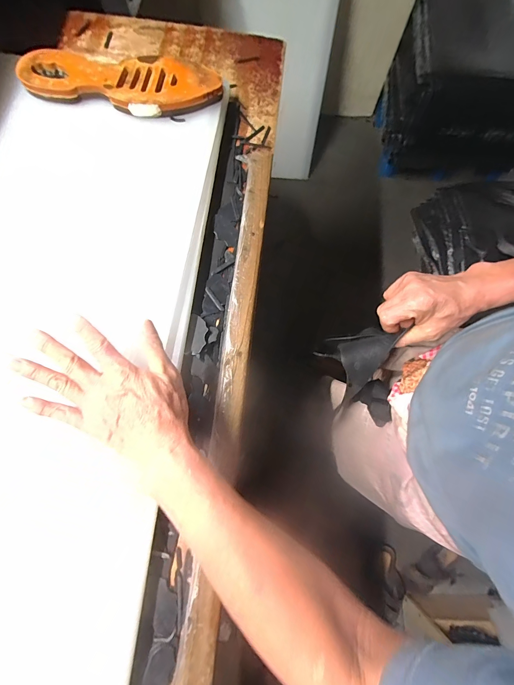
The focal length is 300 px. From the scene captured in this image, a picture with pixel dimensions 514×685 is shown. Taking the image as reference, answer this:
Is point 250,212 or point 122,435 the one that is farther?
point 250,212

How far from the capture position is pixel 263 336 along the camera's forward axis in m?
1.594

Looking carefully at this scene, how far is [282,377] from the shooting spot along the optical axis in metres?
1.556

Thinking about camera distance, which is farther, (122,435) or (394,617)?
(394,617)

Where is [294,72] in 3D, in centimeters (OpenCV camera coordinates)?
(16.8, -121.7, 136.4)

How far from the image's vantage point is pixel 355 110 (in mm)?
1551

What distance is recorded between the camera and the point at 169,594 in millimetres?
333

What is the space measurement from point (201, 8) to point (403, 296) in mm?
1676

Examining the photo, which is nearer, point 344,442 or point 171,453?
point 171,453

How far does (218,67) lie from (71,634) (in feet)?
3.184

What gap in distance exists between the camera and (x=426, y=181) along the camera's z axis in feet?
4.774

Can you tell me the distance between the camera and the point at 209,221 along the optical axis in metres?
0.451

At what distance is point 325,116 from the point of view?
1.564 metres

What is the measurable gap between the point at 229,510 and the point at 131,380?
0.145 meters

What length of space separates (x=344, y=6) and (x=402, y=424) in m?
1.645

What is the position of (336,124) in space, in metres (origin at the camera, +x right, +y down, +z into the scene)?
(0.415, -1.142, 1.585)

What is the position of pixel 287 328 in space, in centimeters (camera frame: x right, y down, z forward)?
(16.5, -7.5, 162.1)

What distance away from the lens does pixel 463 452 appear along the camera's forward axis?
271 millimetres

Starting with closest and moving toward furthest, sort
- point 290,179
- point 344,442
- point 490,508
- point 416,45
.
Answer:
point 490,508
point 344,442
point 416,45
point 290,179

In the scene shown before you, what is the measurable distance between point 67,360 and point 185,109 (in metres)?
0.408

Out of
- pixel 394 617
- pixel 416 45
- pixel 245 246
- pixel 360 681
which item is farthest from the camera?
pixel 416 45

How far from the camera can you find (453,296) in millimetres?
357

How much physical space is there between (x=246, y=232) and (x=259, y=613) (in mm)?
422
